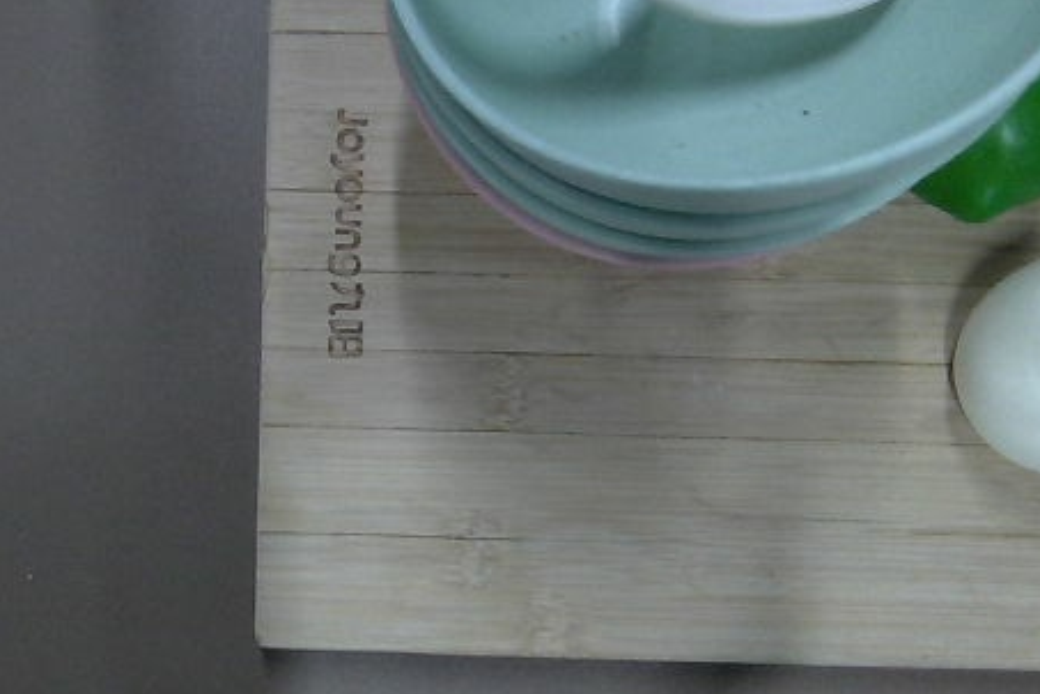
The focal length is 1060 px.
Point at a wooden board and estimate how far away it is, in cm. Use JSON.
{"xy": [570, 456], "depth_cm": 30.4}
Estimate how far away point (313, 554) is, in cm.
30.7
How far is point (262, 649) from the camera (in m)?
0.321
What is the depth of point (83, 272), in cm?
32.2
